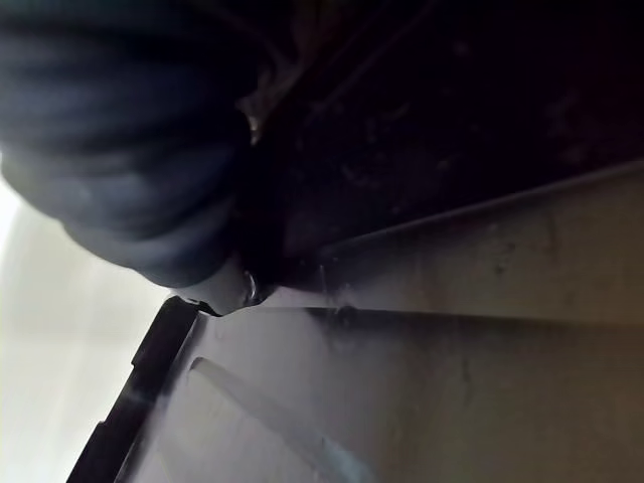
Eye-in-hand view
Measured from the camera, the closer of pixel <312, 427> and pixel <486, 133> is pixel <486, 133>.
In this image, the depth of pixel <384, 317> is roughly 7.5 centimetres.
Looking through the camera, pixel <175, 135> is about 6.2 centimetres away.
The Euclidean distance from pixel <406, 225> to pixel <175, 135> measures 5.3 centimetres.
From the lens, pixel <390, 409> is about 7.0 centimetres away.
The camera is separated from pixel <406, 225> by 7.4 centimetres.
